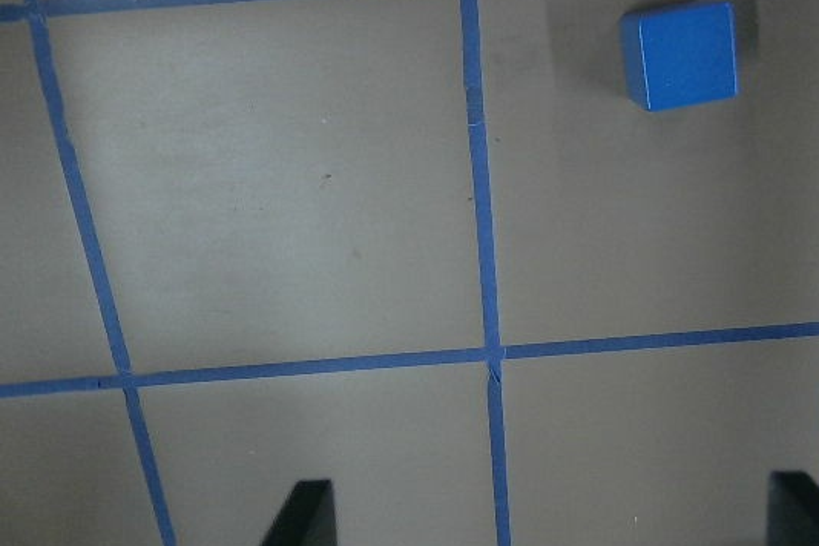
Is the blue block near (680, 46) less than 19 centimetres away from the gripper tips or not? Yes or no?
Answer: No
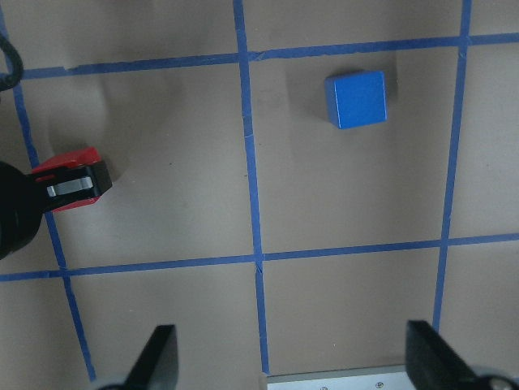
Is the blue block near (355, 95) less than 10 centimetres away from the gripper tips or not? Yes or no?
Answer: No
